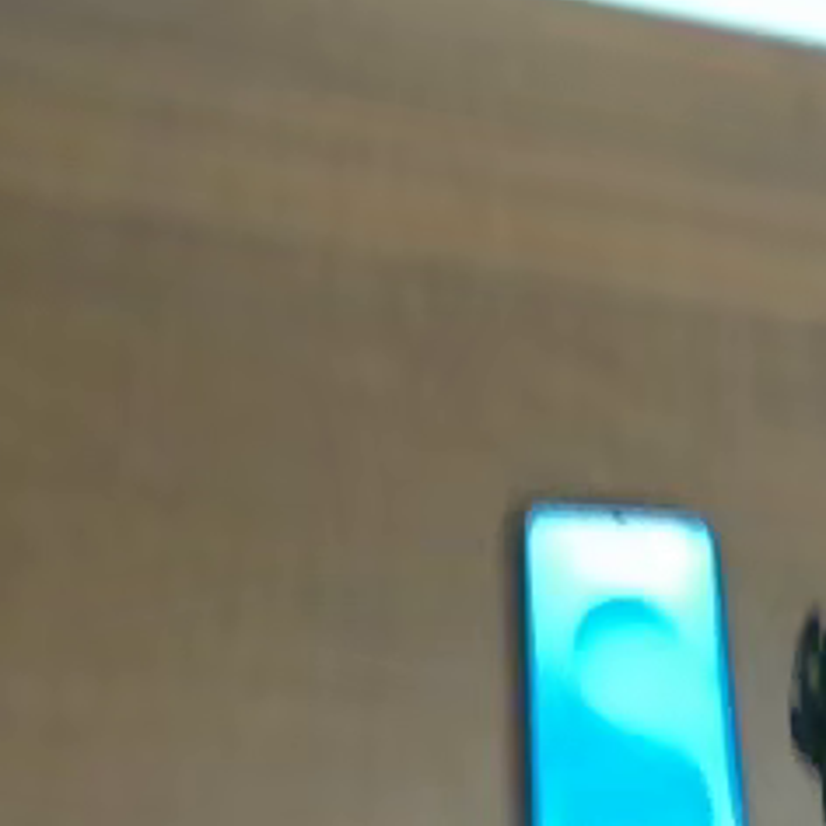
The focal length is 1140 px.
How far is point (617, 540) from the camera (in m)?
0.42
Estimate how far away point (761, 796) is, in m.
0.40
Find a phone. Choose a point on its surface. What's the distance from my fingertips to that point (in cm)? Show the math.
Where the fingertips would meet: at (300, 678), depth ≈ 9.5 cm
Phone: at (631, 705), depth ≈ 40.1 cm
Ahead = object depth - fingertip depth = 40.1 - 9.5 = 30.6 cm
Right of the fingertips ≈ 11.4 cm
Down from the fingertips ≈ 11.8 cm
Distance = sqrt(ahead^2 + right^2 + down^2) = sqrt(30.6^2 + 11.4^2 + 11.8^2) = 34.7 cm
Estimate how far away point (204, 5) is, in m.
0.50
